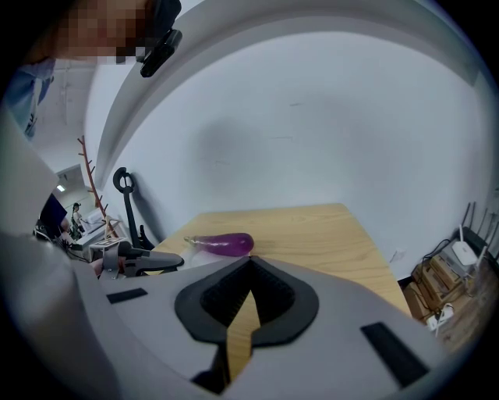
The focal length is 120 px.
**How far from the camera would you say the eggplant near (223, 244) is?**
0.223 metres.

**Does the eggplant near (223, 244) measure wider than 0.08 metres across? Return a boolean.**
False

